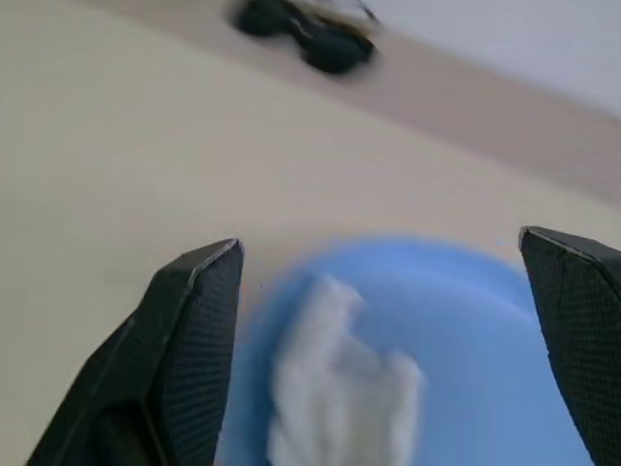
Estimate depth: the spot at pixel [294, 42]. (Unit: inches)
18.7 inches
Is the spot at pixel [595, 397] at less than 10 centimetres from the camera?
Yes
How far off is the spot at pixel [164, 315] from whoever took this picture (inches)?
2.7 inches
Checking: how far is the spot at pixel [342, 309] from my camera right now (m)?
0.215 metres
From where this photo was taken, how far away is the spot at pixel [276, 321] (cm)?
20.9 centimetres
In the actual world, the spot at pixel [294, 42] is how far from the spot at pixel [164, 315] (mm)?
453 millimetres
